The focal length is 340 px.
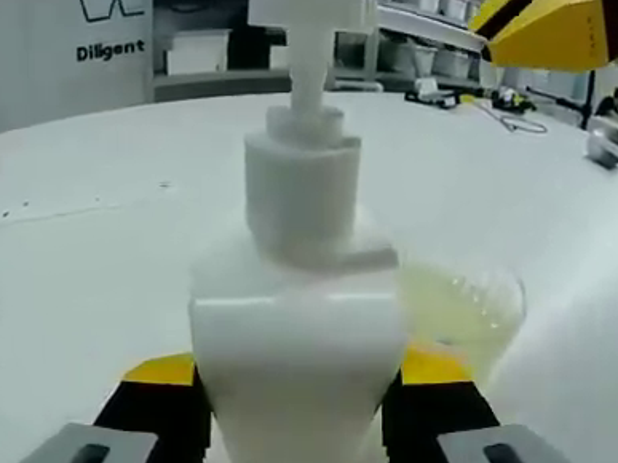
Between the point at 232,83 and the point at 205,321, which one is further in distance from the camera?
the point at 232,83

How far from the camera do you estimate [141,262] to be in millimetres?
274

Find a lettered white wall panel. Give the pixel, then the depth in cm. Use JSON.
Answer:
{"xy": [50, 0], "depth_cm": 139.7}

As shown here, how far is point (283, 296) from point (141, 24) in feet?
8.510

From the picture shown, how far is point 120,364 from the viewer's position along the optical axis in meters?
0.183

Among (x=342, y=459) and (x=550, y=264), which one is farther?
(x=550, y=264)

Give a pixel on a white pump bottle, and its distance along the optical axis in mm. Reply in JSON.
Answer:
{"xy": [297, 326], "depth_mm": 82}

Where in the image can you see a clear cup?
[468, 313]

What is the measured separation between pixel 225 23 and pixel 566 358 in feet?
8.151

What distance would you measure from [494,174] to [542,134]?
625mm

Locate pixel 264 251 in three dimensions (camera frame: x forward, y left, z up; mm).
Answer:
(90, 12, -5)

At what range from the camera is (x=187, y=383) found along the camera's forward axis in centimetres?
8.8

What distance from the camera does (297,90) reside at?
77 millimetres

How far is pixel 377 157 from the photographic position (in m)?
0.533

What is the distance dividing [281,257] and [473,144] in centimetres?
71.6

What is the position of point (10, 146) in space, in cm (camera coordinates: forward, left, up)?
(55.7, 72.1, 19.2)

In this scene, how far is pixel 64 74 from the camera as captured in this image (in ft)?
5.807

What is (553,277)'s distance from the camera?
28.1 centimetres

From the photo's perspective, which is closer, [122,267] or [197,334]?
[197,334]

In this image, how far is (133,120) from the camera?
696 millimetres
